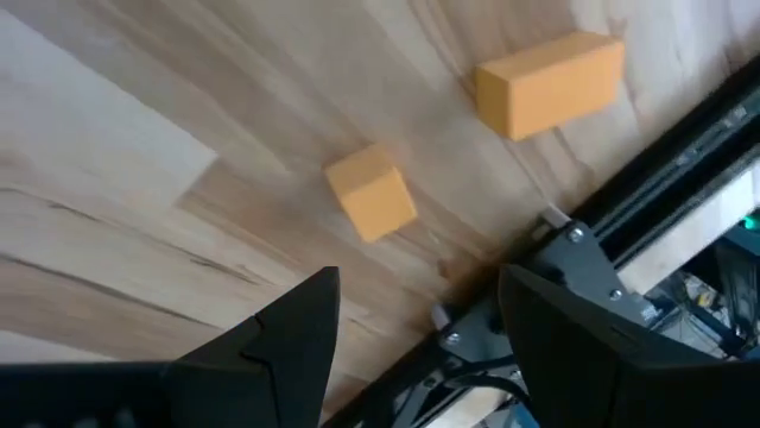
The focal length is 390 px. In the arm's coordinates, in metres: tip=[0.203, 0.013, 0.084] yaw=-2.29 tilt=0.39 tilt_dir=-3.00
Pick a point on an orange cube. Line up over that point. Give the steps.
Orange cube: pixel (371, 193)
Where the gripper would land: (349, 140)
Error right in the picture ≈ 0.002 m
Error up in the picture ≈ -0.013 m
Picture right, in the arm's axes = (cos(yaw), sin(yaw)) = (cos(-2.29), sin(-2.29)) = (-0.659, -0.752)
Picture up, in the arm's axes = (-sin(yaw), cos(yaw)) = (0.752, -0.659)
Move = error right * picture right + error up * picture up = 0.002 * (-0.659, -0.752) + (-0.013) * (0.752, -0.659) = (-0.011, 0.007) m
New position = tip + move = (0.203, 0.013) + (-0.011, 0.007) = (0.192, 0.020) m
Distance to move = sqrt((-0.011)^2 + 0.007^2) = 0.013 m
Lined up before the move (within 0.02 m)? 0.013 < 0.02, so yes
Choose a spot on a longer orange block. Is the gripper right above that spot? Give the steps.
Longer orange block: pixel (550, 83)
Where the gripper would land: (349, 140)
Error right in the picture ≈ 0.088 m
Error up in the picture ≈ 0.028 m
Picture right, in the arm's axes = (cos(yaw), sin(yaw)) = (cos(-2.29), sin(-2.29)) = (-0.659, -0.752)
Picture up, in the arm's axes = (-sin(yaw), cos(yaw)) = (0.752, -0.659)
Move = error right * picture right + error up * picture up = 0.088 * (-0.659, -0.752) + 0.028 * (0.752, -0.659) = (-0.037, -0.085) m
New position = tip + move = (0.203, 0.013) + (-0.037, -0.085) = (0.166, -0.072) m
Distance to move = sqrt((-0.037)^2 + (-0.085)^2) = 0.093 m
Lined up (within 0.02 m)? 0.093 >= 0.02, so no
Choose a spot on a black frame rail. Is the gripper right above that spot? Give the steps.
Black frame rail: pixel (660, 174)
Where the gripper would land: (349, 140)
Error right in the picture ≈ 0.207 m
Error up in the picture ≈ -0.046 m
Picture right, in the arm's axes = (cos(yaw), sin(yaw)) = (cos(-2.29), sin(-2.29)) = (-0.659, -0.752)
Picture up, in the arm's axes = (-sin(yaw), cos(yaw)) = (0.752, -0.659)
Move = error right * picture right + error up * picture up = 0.207 * (-0.659, -0.752) + (-0.046) * (0.752, -0.659) = (-0.171, -0.125) m
New position = tip + move = (0.203, 0.013) + (-0.171, -0.125) = (0.032, -0.112) m
Distance to move = sqrt((-0.171)^2 + (-0.125)^2) = 0.212 m
Lined up (within 0.02 m)? 0.212 >= 0.02, so no
